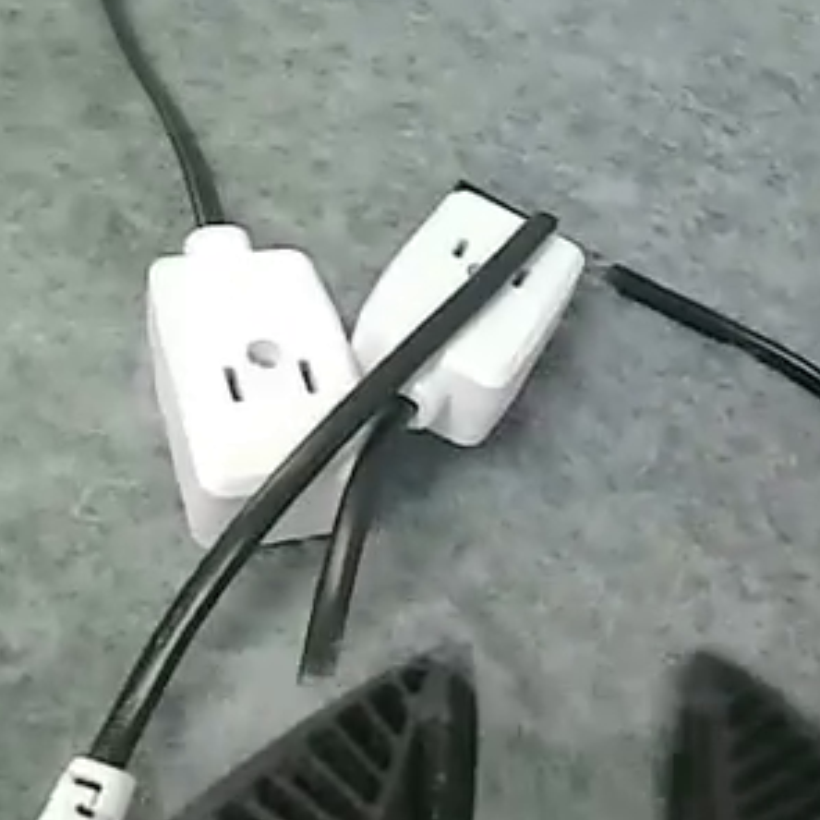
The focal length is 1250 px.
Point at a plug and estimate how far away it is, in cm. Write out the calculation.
Location: (250, 353)
Edge pixels: (156, 397), (350, 350)
Size in pixels = sqrt((350 - 156)**2 + (397 - 350)**2) = 200 px
Actual size ~ 3.2 cm
Distance = focal length * actual size / size in pixels = 1250 * 3.2 / 200 = 20.0 cm
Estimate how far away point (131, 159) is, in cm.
24.3
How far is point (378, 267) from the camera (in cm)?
25.0
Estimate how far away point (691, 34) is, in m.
0.335
